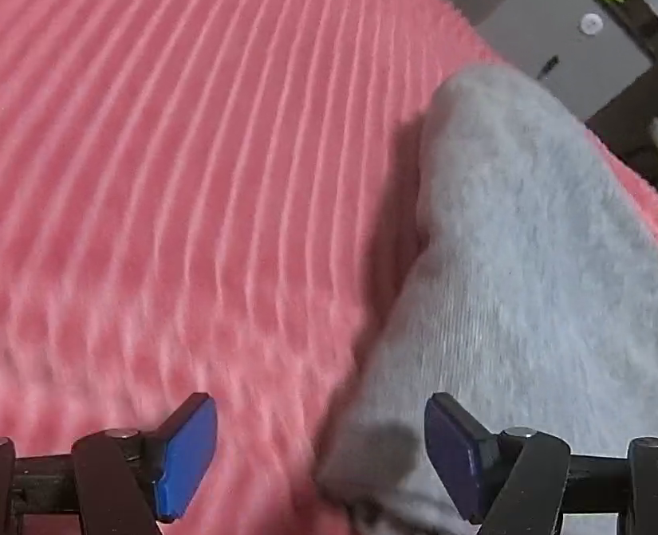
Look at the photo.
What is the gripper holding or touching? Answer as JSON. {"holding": null, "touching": null}
Which is the closer of the two, the point at (x=61, y=110) or the point at (x=25, y=324)? The point at (x=25, y=324)
Which one is deeper in the image, the spot at (x=596, y=29) or the point at (x=154, y=17)? The spot at (x=596, y=29)
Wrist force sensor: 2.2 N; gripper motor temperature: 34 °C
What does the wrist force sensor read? 2.2 N
Measure the straight-line distance from the spot at (x=596, y=29) to the point at (x=474, y=159). Around 50.7 inches
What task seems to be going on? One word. Folding
quick check: the point at (x=568, y=60) or the point at (x=497, y=167) closer to cam? The point at (x=497, y=167)
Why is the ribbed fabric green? It isn't green; it's pink.
